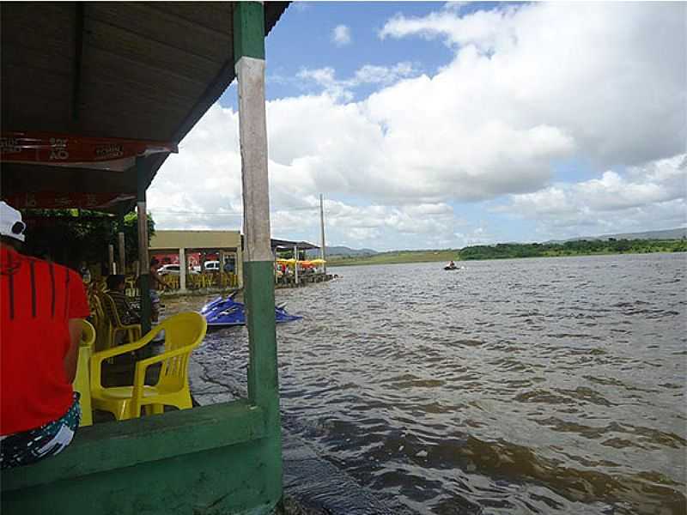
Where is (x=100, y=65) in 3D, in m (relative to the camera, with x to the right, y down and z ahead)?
(-1.80, -1.42, 3.94)

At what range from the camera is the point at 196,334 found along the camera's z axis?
331cm

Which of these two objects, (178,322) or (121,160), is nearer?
(178,322)

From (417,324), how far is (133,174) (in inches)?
389

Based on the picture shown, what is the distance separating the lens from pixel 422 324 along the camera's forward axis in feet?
51.2

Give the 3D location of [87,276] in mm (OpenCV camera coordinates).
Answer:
(-4726, 356, 9805)

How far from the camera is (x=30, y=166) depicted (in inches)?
248

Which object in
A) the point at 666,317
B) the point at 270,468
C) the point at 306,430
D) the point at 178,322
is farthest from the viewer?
the point at 666,317

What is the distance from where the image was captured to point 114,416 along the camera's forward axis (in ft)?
10.6

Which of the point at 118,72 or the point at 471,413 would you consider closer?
the point at 118,72

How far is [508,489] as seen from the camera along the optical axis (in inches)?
156

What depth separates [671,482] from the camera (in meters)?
4.18

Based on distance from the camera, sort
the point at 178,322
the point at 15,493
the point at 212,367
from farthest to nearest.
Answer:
1. the point at 212,367
2. the point at 178,322
3. the point at 15,493

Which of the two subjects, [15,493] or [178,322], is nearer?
[15,493]

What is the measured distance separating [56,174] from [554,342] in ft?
32.9

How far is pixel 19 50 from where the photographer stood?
12.0 feet

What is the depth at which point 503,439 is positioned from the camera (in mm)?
5164

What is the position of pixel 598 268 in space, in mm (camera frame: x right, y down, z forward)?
(25435, 1072, 53125)

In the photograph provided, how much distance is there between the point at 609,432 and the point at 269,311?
4.51 meters

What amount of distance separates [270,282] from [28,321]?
43.2 inches

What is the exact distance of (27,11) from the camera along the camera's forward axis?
10.3 feet

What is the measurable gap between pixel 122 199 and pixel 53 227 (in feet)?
9.33

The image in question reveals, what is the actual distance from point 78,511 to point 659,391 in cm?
739
